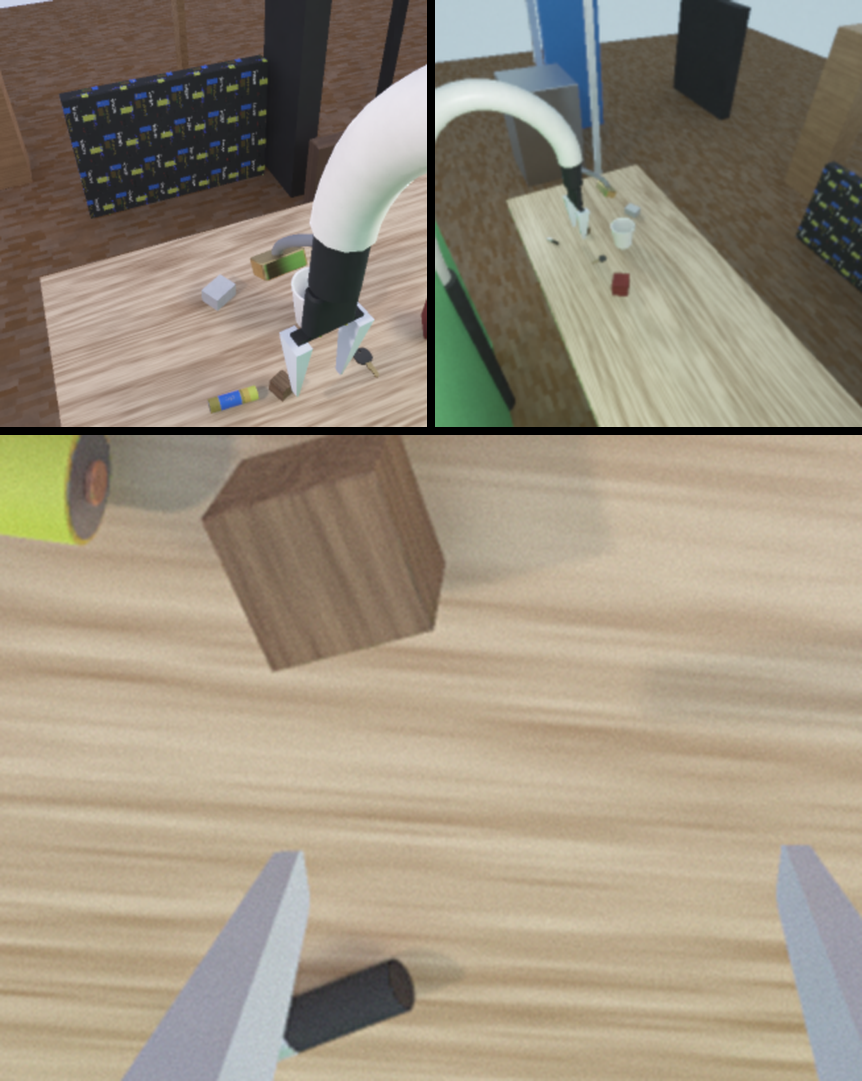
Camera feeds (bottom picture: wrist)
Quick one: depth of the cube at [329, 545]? 14.4 cm
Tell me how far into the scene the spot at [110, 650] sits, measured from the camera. 18.4 cm
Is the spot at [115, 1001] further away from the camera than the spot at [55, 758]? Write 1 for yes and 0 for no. 1
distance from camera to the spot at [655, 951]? 21.3 cm
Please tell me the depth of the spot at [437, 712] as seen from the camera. 18.6 cm
